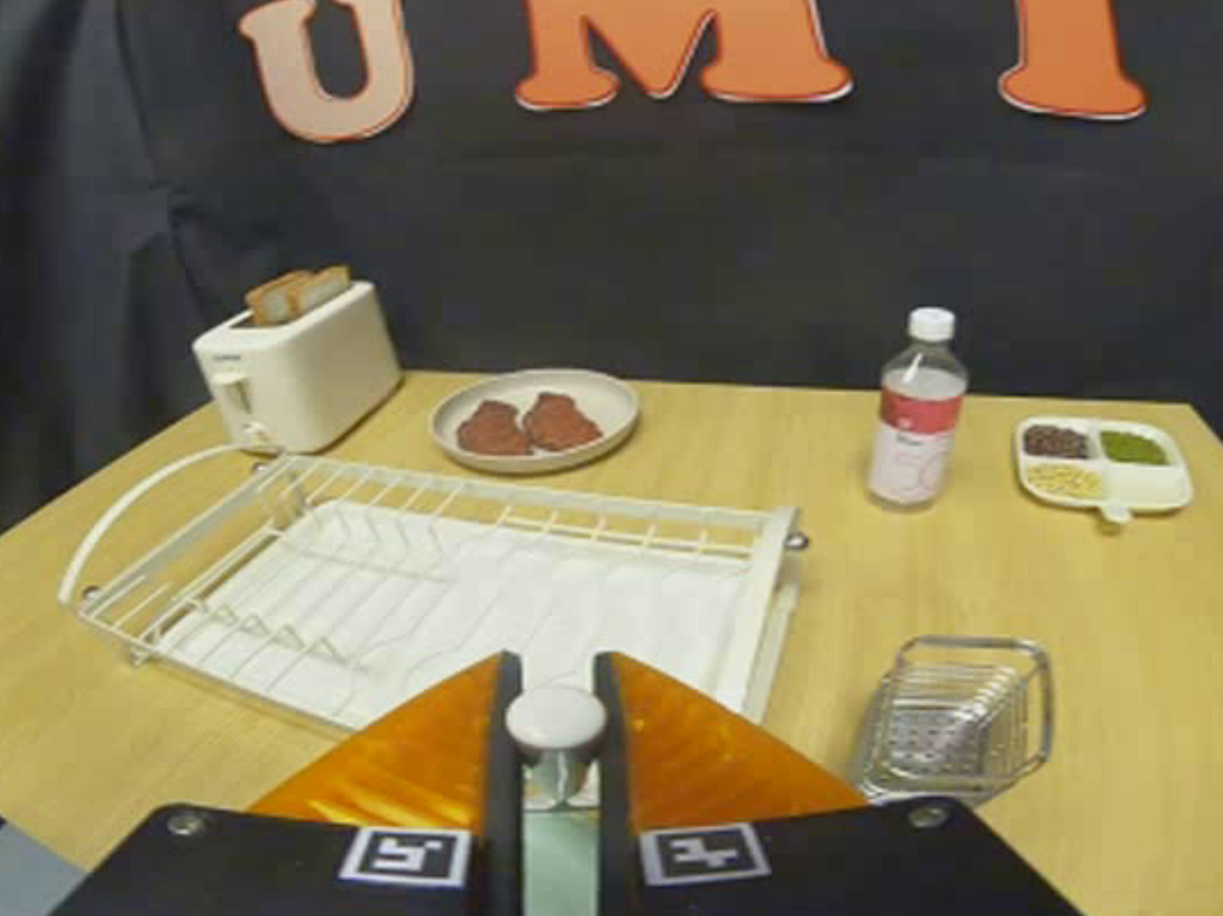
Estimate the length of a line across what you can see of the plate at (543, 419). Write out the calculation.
Actual size ≈ 20.7 cm
Edge pixels: (437, 441), (636, 401)
Apparent size = √((636 - 437)² + (441 - 401)²) = 203 px
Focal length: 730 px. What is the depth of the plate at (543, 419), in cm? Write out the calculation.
Depth = focal length × actual size / apparent size = 730 × 20.7 / 203 = 74.4 cm
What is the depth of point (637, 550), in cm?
53.0
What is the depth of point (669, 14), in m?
0.595
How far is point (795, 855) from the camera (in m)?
0.072
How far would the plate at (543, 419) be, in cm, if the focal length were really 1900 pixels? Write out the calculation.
Depth = focal length × actual size / apparent size = 1900 × 20.7 / 203 = 193.7 cm
